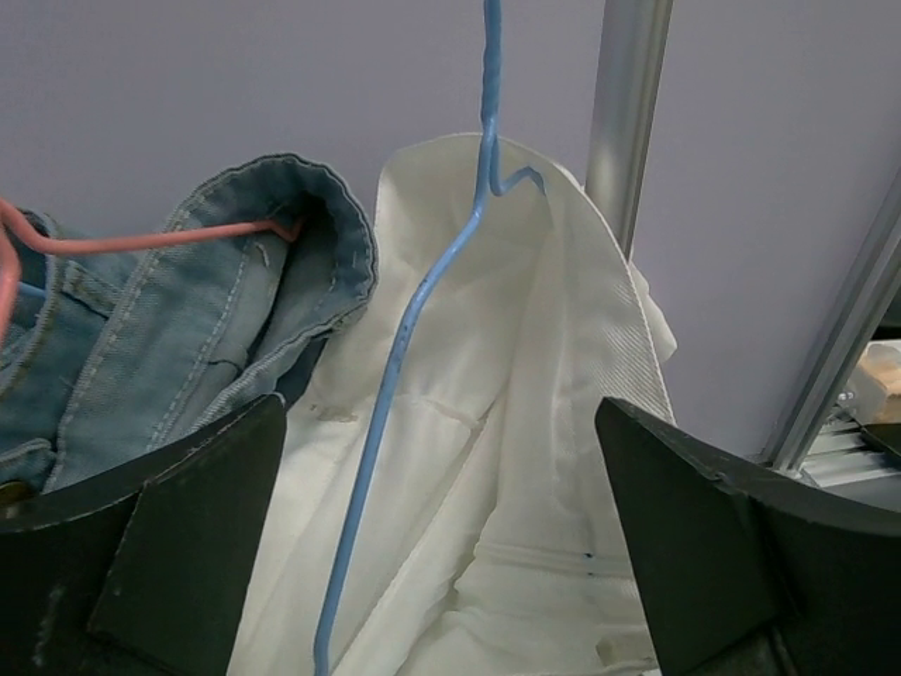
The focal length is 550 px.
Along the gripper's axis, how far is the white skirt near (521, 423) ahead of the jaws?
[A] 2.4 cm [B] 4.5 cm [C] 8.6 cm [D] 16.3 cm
[A]
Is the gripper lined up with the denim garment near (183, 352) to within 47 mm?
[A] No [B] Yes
[A]
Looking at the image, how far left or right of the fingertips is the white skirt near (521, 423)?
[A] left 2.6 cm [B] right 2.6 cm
[B]
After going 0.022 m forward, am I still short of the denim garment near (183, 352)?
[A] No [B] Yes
[B]
